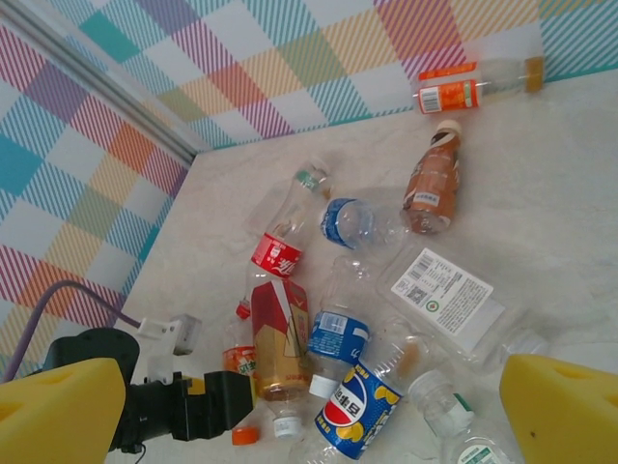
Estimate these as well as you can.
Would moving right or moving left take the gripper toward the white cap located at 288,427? Left
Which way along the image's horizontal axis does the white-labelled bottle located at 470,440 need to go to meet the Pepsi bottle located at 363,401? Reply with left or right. Left
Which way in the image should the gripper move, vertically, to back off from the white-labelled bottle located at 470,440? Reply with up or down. Up
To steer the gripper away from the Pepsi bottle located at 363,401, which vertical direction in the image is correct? Up
